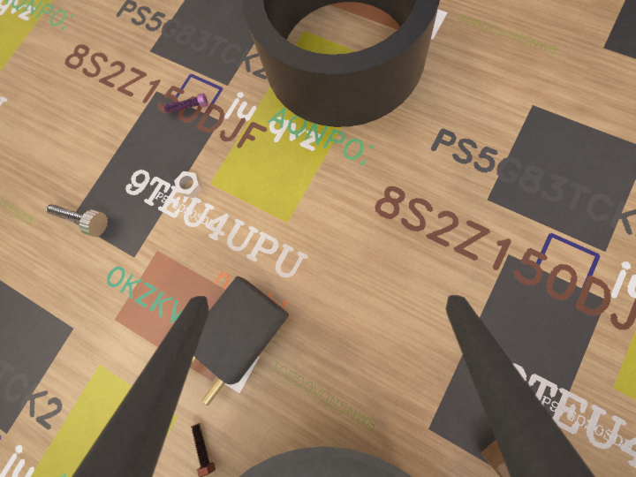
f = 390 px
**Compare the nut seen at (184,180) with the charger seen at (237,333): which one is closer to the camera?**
charger

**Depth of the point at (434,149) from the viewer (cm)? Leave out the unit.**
21.7

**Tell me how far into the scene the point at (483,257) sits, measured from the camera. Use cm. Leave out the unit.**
20.0

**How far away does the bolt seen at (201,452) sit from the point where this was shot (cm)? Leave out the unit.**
18.7

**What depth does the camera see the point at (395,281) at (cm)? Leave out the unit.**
20.2

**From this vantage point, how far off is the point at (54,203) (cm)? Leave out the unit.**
23.5

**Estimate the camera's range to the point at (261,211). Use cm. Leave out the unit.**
21.9

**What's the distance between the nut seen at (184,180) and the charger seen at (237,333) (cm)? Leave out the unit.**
9.6

